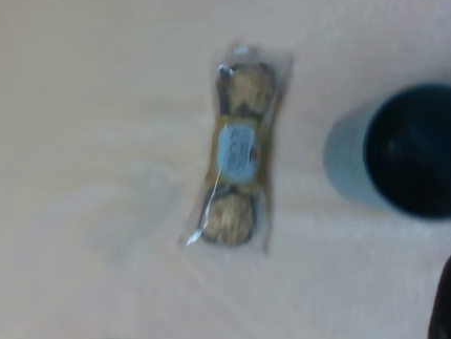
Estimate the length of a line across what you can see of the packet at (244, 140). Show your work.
Physical span ≈ 13.1 cm
Opposite edges: (222, 245), (263, 52)
Span in pixels = √((263 - 222)² + (245 - 52)²) = 197 px
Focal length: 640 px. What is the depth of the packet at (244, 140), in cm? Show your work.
Distance = focal length × physical span / span in pixels = 640 × 13.1 / 197 = 42.6 cm
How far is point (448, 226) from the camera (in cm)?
42.0
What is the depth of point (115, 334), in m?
0.422
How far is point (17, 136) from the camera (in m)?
0.430
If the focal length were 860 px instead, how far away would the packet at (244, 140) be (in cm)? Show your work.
Distance = focal length × physical span / span in pixels = 860 × 13.1 / 197 = 57.2 cm
